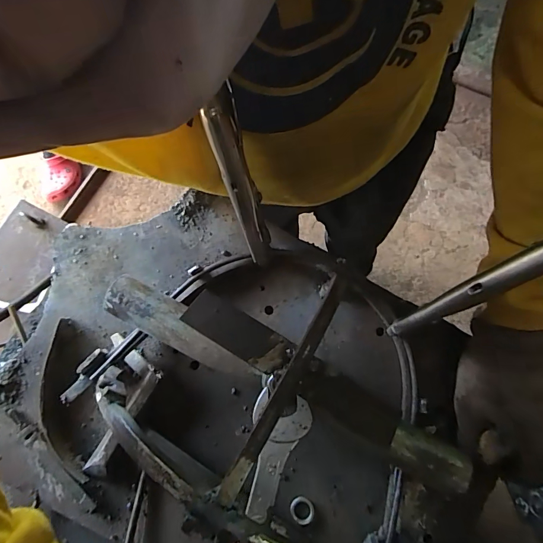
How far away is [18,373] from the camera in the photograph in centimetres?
33.2

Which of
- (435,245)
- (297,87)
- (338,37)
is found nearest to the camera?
(338,37)

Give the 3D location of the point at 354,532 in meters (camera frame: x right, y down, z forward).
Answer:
(0.064, 0.201, 0.298)

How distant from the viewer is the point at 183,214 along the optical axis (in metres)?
0.356

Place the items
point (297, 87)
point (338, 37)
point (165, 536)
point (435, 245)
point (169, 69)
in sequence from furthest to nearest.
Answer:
point (435, 245), point (165, 536), point (297, 87), point (338, 37), point (169, 69)

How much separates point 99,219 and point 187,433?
110.1 centimetres

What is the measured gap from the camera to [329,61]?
216mm

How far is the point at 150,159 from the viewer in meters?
0.270

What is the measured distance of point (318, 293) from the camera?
34.0cm

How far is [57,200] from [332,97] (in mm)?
1258

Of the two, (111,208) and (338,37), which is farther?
(111,208)

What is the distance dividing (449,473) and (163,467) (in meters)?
0.192

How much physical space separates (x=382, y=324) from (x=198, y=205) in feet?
0.643

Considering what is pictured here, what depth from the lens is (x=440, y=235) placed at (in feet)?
4.058

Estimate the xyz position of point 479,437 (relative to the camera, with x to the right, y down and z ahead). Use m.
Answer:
(0.156, 0.124, 0.289)

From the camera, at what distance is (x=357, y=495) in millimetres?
307

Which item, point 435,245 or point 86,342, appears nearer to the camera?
point 86,342

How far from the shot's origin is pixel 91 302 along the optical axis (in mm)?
345

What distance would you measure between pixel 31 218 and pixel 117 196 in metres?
0.634

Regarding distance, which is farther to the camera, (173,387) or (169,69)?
(173,387)

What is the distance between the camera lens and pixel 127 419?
22.6cm

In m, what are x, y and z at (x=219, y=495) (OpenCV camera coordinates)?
(-0.027, 0.115, 0.198)

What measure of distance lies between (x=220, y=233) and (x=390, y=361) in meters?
0.186
